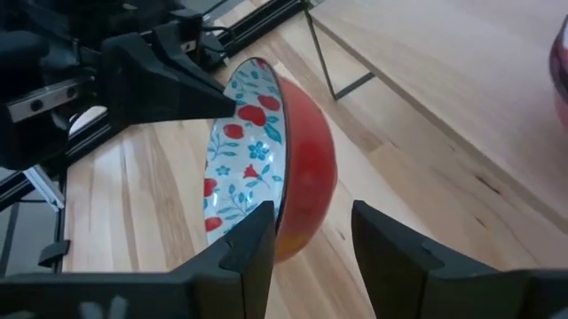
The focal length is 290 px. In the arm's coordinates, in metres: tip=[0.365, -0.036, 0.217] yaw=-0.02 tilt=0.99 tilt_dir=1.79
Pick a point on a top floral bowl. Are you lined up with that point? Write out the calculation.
Top floral bowl: at (271, 153)
Spot straight below the gripper: (370, 298)
Error right in the image ≈ -0.038 m
Error up in the image ≈ 0.067 m
Image right, in the arm's axes = (cos(yaw), sin(yaw)) = (cos(-0.02), sin(-0.02)) = (1.000, -0.020)
Image up, in the arm's axes = (-sin(yaw), cos(yaw)) = (0.020, 1.000)
Move = error right × image right + error up × image up = -0.038 × (1.000, -0.020) + 0.067 × (0.020, 1.000) = (-0.037, 0.068) m
Goal = tip + move = (0.365, -0.036) + (-0.037, 0.068) = (0.328, 0.032) m
Distance to move = √((-0.037)² + 0.068²) = 0.077 m
Lined up (within 0.02 m)? 0.077 ≥ 0.02, so no
